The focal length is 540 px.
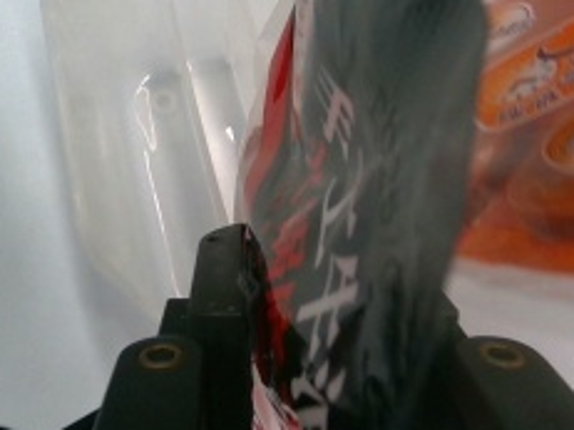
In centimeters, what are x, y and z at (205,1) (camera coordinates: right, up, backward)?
(-3.5, 9.0, -22.9)

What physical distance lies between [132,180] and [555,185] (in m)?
0.168

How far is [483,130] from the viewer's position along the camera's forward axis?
0.187m

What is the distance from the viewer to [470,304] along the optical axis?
0.232m

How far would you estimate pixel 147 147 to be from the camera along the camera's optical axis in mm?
246

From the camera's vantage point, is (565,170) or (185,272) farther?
(185,272)

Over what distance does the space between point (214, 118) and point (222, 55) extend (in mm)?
33

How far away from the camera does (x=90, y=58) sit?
0.842 feet

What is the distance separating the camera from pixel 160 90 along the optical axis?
0.256 m

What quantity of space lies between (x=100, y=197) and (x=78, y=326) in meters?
0.058

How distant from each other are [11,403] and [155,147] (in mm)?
124

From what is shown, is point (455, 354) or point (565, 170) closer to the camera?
point (455, 354)

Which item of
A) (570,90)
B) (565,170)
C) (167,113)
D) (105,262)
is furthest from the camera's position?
(167,113)

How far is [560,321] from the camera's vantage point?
0.233m

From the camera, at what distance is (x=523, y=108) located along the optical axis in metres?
0.181

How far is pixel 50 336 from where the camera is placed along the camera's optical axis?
213 mm

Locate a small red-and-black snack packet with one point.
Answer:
(346, 227)

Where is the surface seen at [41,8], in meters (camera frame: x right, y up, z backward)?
(-0.125, 0.105, -0.269)
